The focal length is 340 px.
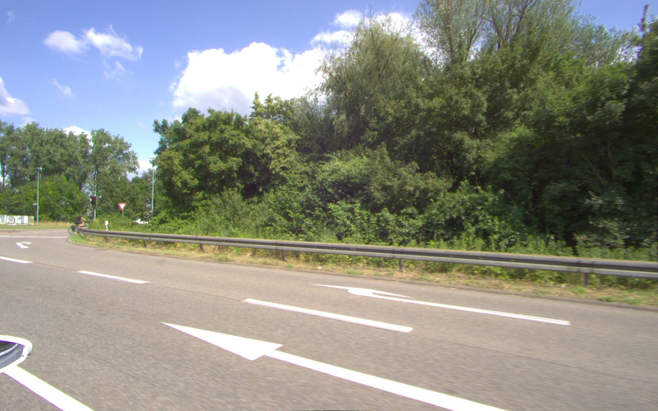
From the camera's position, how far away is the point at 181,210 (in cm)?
2781

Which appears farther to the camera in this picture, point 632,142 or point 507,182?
point 507,182

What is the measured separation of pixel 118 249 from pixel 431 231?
13.7 m

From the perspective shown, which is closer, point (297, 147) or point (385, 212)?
point (385, 212)

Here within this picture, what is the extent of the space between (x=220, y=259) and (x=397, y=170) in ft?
25.5

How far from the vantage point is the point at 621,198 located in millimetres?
9100

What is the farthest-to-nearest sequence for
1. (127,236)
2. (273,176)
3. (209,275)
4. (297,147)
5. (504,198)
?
(297,147) → (273,176) → (127,236) → (504,198) → (209,275)

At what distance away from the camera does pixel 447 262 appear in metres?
8.25

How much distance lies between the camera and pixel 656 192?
894 cm

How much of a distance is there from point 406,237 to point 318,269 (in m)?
4.00

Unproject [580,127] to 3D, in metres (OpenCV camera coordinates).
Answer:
(7.17, -2.33, 9.63)

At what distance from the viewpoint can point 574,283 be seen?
7.64 metres

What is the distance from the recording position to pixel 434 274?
8.76 m

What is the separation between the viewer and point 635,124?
8.79 metres

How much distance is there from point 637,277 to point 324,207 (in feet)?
35.4

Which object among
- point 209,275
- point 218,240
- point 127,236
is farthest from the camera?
point 127,236

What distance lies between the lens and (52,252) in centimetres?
1341

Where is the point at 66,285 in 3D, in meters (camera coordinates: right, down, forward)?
(-5.62, 1.51, 7.21)

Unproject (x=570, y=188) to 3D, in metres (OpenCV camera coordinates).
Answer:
(6.85, -0.65, 9.56)

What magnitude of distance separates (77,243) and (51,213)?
77.6 meters

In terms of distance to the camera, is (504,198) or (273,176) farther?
(273,176)

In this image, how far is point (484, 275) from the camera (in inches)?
336

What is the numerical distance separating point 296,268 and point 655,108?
10.2m
